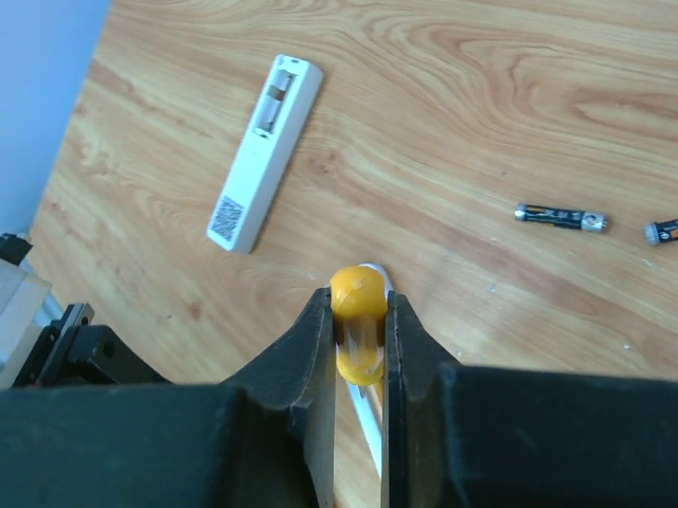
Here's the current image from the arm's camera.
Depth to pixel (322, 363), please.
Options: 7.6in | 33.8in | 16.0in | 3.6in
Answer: 3.6in
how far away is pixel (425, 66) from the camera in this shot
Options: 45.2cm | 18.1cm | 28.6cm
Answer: 28.6cm
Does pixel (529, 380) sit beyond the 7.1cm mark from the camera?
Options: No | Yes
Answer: No
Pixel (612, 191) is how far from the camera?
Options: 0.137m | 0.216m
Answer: 0.216m
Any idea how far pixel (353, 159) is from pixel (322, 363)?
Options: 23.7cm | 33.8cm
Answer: 23.7cm
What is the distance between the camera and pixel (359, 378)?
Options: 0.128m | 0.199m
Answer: 0.128m
